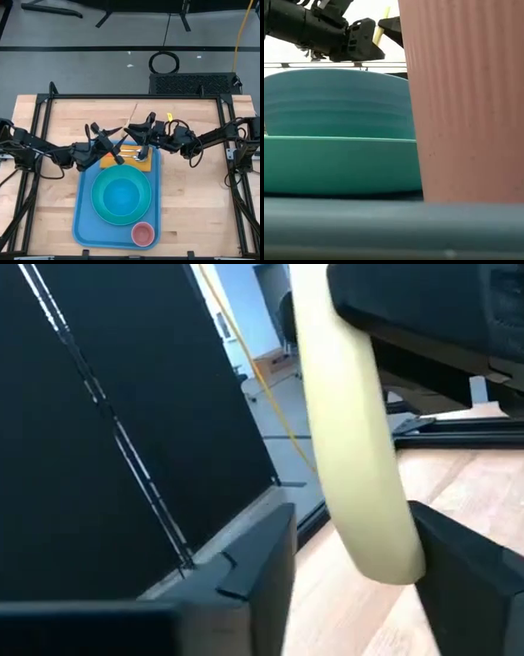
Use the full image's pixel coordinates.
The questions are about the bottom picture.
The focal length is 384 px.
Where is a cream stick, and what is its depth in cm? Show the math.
Location: (349, 433)
Endpoints: (308, 418), (382, 399)
Size in the image = √((382 − 308)² + (418 − 399)²) = 76 px
Actual size ≈ 1.7 cm
Distance = focal length × actual size ÷ size in the image = 384 × 1.7 ÷ 76 = 8.6 cm
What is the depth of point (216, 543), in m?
2.126
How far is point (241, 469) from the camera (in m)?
2.332
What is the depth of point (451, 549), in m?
0.076
